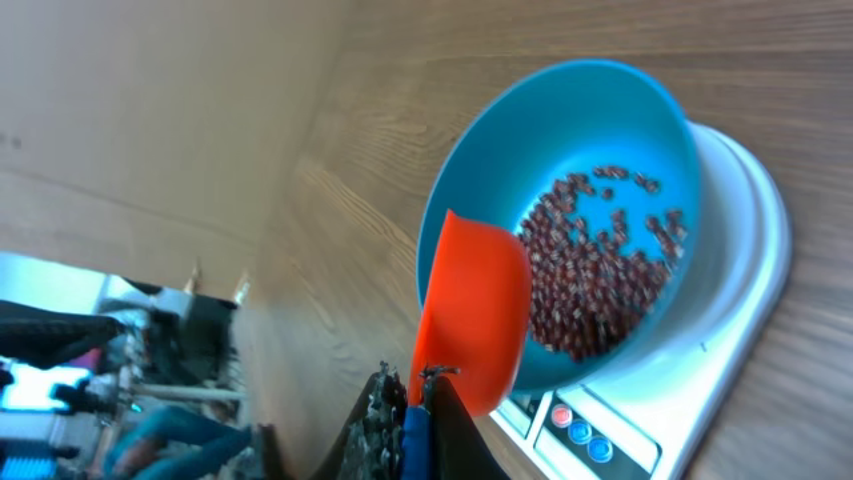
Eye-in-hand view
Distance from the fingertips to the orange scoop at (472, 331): 2.8 cm.
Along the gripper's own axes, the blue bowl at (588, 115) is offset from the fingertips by 9.2 cm to the right, 3.3 cm up and 18.0 cm forward.
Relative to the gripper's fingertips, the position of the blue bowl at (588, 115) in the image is higher.
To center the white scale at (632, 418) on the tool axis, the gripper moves 10.9 cm to the right and 10.7 cm down.
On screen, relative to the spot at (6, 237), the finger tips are lower.
